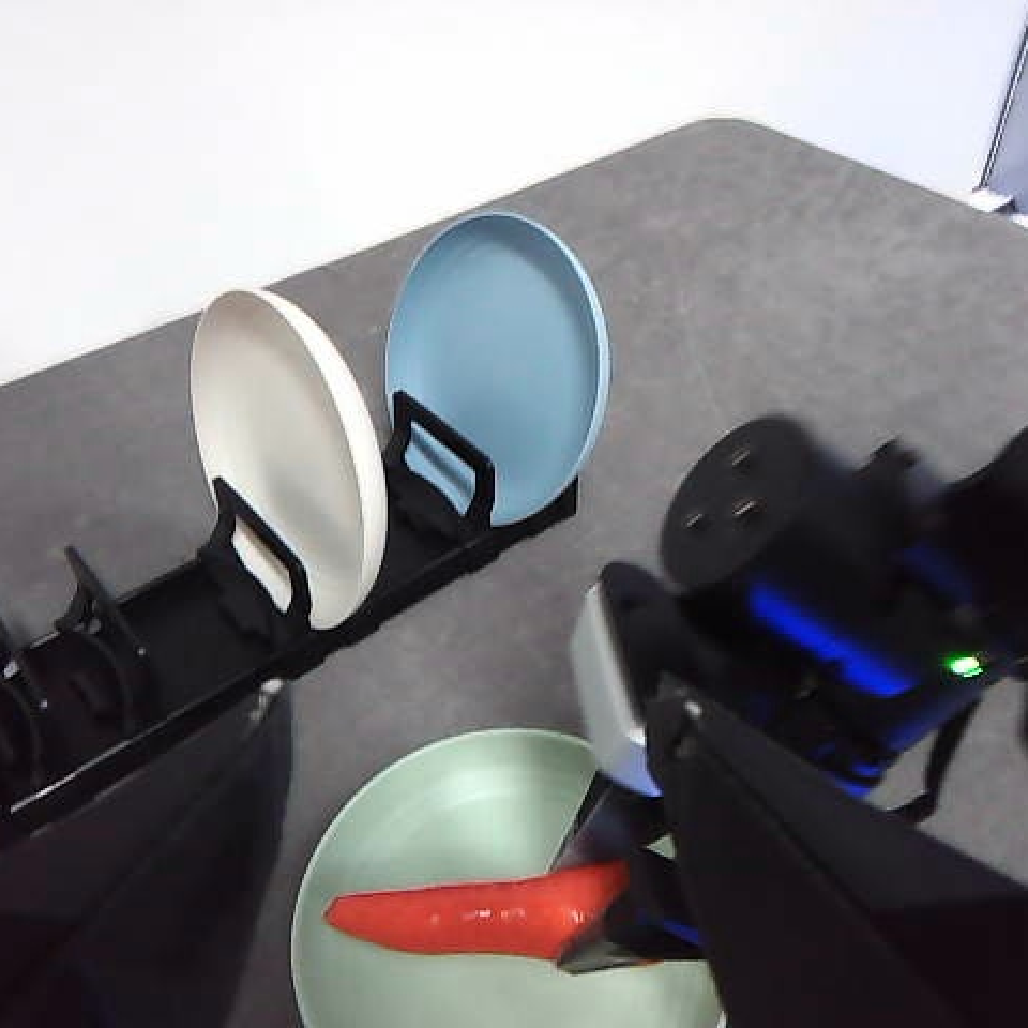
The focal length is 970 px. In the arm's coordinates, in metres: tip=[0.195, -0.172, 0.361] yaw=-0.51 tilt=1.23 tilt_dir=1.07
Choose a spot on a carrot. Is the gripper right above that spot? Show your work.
Carrot: pixel (532, 915)
Where the gripper would land: below the picture
Gap right in the picture ≈ 0.012 m
Gap up in the picture ≈ 0.103 m
Picture right, in the arm's axes = (cos(yaw), sin(yaw)) = (cos(-0.51), sin(-0.51)) = (0.873, -0.488)
Picture up, in the arm's axes = (-sin(yaw), cos(yaw)) = (0.488, 0.873)
Move = gap right × picture right + gap up × picture up = 0.012 × (0.873, -0.488) + 0.103 × (0.488, 0.873) = (0.061, 0.084) m
Goal = tip + move = (0.195, -0.172) + (0.061, 0.084) = (0.256, -0.088) m
Length of the move = √(0.061² + 0.084²) = 0.104 m
Lined up (within 0.02 m)? 0.104 ≥ 0.02, so no
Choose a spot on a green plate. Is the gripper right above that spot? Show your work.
Green plate: pixel (480, 804)
Where the gripper would land: below the picture
Gap right in the picture ≈ -0.010 m
Gap up in the picture ≈ 0.210 m
Picture right, in the arm's axes = (cos(yaw), sin(yaw)) = (cos(-0.51), sin(-0.51)) = (0.873, -0.488)
Picture up, in the arm's axes = (-sin(yaw), cos(yaw)) = (0.488, 0.873)
Move = gap right × picture right + gap up × picture up = -0.010 × (0.873, -0.488) + 0.210 × (0.488, 0.873) = (0.094, 0.188) m
Goal = tip + move = (0.195, -0.172) + (0.094, 0.188) = (0.289, 0.016) m
Length of the move = √(0.094² + 0.188²) = 0.210 m
Lined up (within 0.02 m)? 0.210 ≥ 0.02, so no
